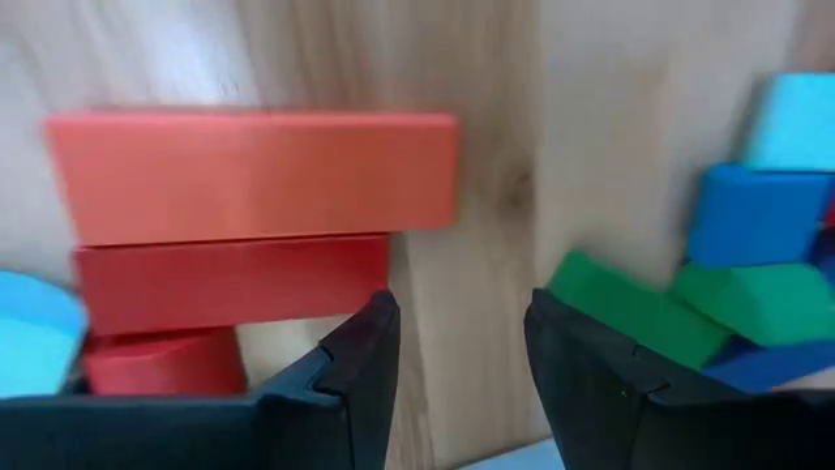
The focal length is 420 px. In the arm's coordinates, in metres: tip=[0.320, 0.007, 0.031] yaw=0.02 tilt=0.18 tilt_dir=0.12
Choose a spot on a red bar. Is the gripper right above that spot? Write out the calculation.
Red bar: pixel (158, 287)
Where the gripper would land: (436, 268)
Offset right in the picture ≈ -0.073 m
Offset up in the picture ≈ 0.009 m, after correcting for the viewing angle (in raw pixels, the point is below the landing spot)
Picture right, in the arm's axes = (cos(yaw), sin(yaw)) = (cos(0.02), sin(0.02)) = (1.000, 0.020)
Picture up, in the arm's axes = (-sin(yaw), cos(yaw)) = (-0.020, 1.000)
Move = offset right × picture right + offset up × picture up = -0.073 × (1.000, 0.020) + 0.009 × (-0.020, 1.000) = (-0.073, 0.008) m
Target = tip + move = (0.320, 0.007) + (-0.073, 0.008) = (0.247, 0.015) m
Length of the move = √((-0.073)² + 0.008²) = 0.073 m
Lined up (within 0.02 m)? 0.073 ≥ 0.02, so no
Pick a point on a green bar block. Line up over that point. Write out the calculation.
Green bar block: pixel (621, 302)
Where the gripper would land: (436, 268)
Offset right in the picture ≈ 0.064 m
Offset up in the picture ≈ -0.014 m
Picture right, in the arm's axes = (cos(yaw), sin(yaw)) = (cos(0.02), sin(0.02)) = (1.000, 0.020)
Picture up, in the arm's axes = (-sin(yaw), cos(yaw)) = (-0.020, 1.000)
Move = offset right × picture right + offset up × picture up = 0.064 × (1.000, 0.020) + (-0.014) × (-0.020, 1.000) = (0.064, -0.013) m
Target = tip + move = (0.320, 0.007) + (0.064, -0.013) = (0.384, -0.006) m
Length of the move = √(0.064² + (-0.013)²) = 0.065 m
Lined up to begin with (within 0.02 m)? 0.065 ≥ 0.02, so no
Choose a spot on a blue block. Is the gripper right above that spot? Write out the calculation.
Blue block: pixel (761, 208)
Where the gripper would land: (436, 268)
Offset right in the picture ≈ 0.101 m
Offset up in the picture ≈ 0.019 m
Picture right, in the arm's axes = (cos(yaw), sin(yaw)) = (cos(0.02), sin(0.02)) = (1.000, 0.020)
Picture up, in the arm's axes = (-sin(yaw), cos(yaw)) = (-0.020, 1.000)
Move = offset right × picture right + offset up × picture up = 0.101 × (1.000, 0.020) + 0.019 × (-0.020, 1.000) = (0.101, 0.021) m
Target = tip + move = (0.320, 0.007) + (0.101, 0.021) = (0.421, 0.028) m
Length of the move = √(0.101² + 0.021²) = 0.103 m
Lined up (within 0.02 m)? 0.103 ≥ 0.02, so no
